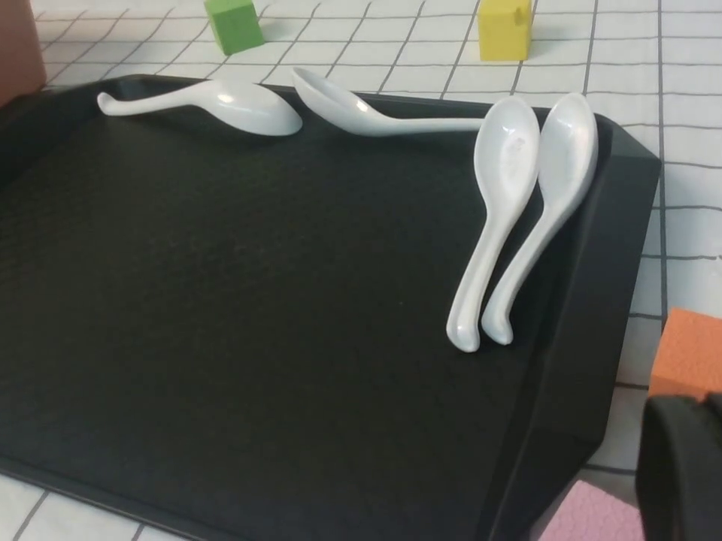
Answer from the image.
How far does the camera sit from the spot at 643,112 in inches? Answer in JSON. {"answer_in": 16.3}
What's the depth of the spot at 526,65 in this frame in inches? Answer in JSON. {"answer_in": 18.8}
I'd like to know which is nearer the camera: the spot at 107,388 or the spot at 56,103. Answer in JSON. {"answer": "spot at 107,388"}
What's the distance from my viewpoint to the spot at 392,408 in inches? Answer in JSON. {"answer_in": 11.0}
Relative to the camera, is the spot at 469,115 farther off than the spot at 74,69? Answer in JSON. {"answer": false}
